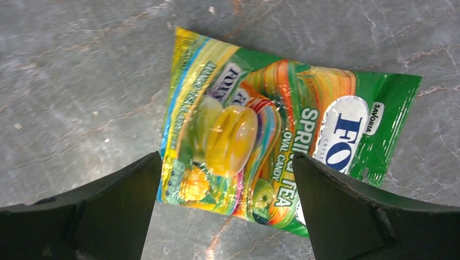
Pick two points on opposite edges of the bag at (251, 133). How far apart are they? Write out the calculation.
True span ≈ 16.1 cm
Edges: (165, 116), (388, 161)
Span in the image = √((388 - 165)² + (161 - 116)²) = 227 px
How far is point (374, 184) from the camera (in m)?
0.169
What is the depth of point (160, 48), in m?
0.177
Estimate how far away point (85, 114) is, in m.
0.192
